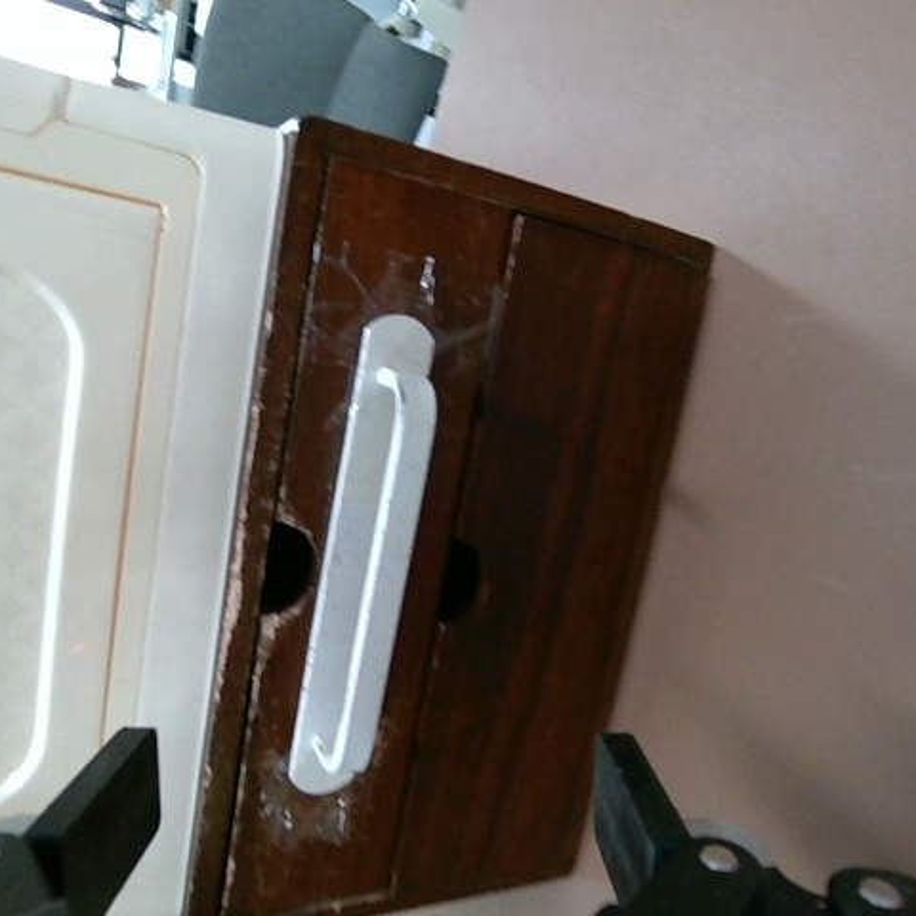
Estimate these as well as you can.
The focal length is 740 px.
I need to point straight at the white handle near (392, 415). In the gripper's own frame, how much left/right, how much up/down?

left: 0.1 centimetres and up: 5.1 centimetres

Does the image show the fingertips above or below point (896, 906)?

above

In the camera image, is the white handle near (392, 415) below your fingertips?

nope

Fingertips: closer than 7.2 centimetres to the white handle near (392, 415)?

nope

